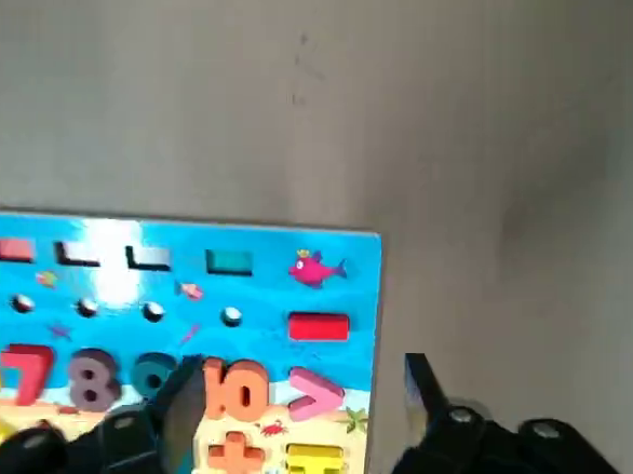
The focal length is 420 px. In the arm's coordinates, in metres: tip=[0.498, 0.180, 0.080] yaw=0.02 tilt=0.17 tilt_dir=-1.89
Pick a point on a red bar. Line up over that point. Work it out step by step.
Red bar: pixel (320, 328)
Spot straight below the gripper: (322, 282)
Gap right in the picture ~ 0.000 m
Gap up in the picture ~ -0.025 m
Picture right, in the arm's axes = (cos(yaw), sin(yaw)) = (cos(0.02), sin(0.02)) = (1.000, 0.020)
Picture up, in the arm's axes = (-sin(yaw), cos(yaw)) = (-0.020, 1.000)
Move = gap right * picture right + gap up * picture up = 0.000 * (1.000, 0.020) + (-0.025) * (-0.020, 1.000) = (0.001, -0.025) m
Goal = tip + move = (0.498, 0.180) + (0.001, -0.025) = (0.499, 0.155) m
Distance to move = sqrt(0.001**2 + (-0.025)**2) = 0.025 m
Already lined up (within 0.02 m)? 0.025 >= 0.02, so no
